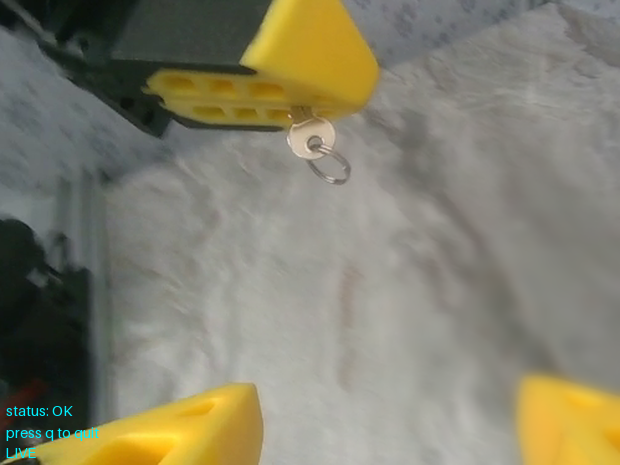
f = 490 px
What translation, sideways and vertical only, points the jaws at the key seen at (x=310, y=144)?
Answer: 2.3 cm to the left, then 2.8 cm up.
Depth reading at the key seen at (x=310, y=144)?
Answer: Approximately 15.1 cm.
